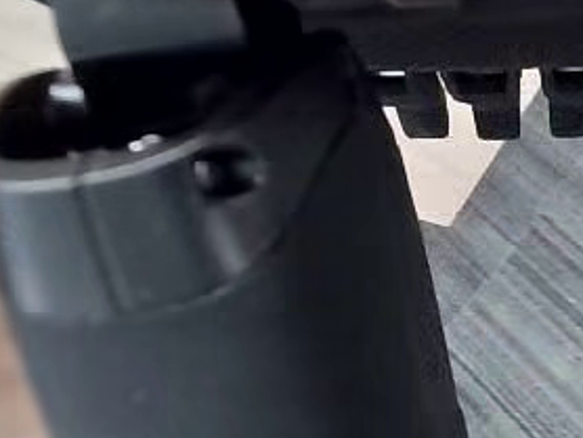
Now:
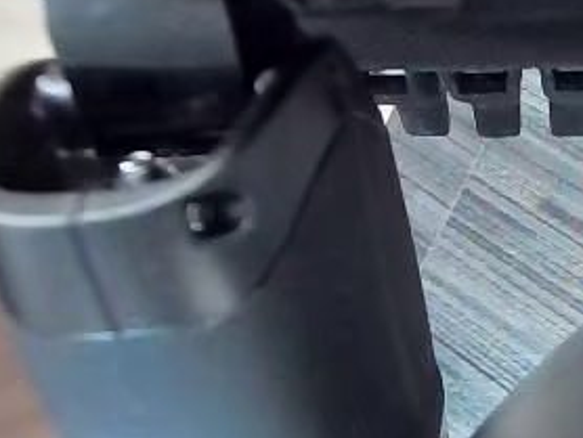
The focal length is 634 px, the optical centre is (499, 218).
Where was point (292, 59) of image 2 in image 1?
on the gripper
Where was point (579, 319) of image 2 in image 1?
out of view
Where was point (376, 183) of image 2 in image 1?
on the gripper
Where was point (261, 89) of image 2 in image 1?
on the gripper
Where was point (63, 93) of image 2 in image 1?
on the gripper
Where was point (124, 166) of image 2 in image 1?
on the gripper
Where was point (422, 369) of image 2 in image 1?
on the gripper
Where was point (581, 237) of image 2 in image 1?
out of view
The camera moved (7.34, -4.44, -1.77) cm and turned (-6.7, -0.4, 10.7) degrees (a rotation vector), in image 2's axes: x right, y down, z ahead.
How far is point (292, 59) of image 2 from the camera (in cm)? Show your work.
Match in image 1: it moves with the camera, so can't triangulate
Depth: about 5.8 cm
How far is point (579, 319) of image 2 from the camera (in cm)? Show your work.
Match in image 1: out of view, so can't triangulate
Depth: about 66.5 cm
